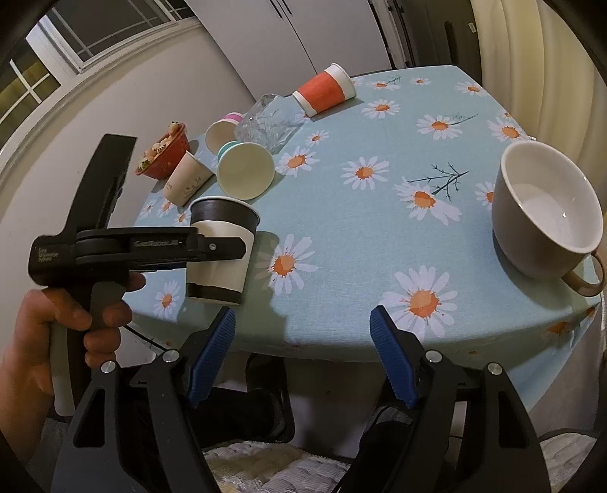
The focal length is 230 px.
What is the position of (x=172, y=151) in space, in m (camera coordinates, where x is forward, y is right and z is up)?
(0.466, -0.310, 0.244)

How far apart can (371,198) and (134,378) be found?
0.231 m

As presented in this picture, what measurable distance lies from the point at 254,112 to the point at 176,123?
34.7 cm

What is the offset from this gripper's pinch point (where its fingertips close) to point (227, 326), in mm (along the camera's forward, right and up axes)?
(-24, -37, 0)

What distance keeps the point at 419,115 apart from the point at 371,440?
53.6 cm

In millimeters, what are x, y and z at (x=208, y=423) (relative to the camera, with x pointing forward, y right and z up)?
(308, -164, -307)

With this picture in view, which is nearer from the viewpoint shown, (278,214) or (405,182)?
(405,182)

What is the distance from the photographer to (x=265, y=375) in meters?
0.550

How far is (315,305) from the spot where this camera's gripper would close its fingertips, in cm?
6.5

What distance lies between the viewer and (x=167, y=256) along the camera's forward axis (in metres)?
0.124

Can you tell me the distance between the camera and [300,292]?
0.204 metres

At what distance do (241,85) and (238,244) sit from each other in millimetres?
1713

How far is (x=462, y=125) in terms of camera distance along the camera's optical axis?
21.4 centimetres

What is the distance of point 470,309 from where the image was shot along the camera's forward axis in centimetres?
13.5

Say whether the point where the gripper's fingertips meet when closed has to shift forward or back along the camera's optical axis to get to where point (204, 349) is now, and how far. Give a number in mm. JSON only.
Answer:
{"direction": "back", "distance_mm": 48}

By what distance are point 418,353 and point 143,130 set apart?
1103mm

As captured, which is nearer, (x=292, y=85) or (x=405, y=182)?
(x=405, y=182)

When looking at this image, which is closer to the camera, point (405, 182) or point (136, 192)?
point (405, 182)

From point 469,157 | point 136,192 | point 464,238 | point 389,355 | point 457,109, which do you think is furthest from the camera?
point 136,192

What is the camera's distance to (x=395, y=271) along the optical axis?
0.177 metres

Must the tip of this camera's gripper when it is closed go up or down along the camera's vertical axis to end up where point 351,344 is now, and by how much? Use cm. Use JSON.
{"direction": "down", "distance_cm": 3.5}

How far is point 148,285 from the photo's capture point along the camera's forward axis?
32.0cm

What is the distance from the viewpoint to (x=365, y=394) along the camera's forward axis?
18.52 inches

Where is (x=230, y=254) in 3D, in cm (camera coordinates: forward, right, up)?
(18.5, -5.8, -0.2)

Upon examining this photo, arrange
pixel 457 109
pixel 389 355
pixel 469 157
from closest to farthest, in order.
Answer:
pixel 389 355, pixel 469 157, pixel 457 109

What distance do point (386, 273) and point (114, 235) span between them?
0.194m

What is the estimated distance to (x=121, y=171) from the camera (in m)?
0.120
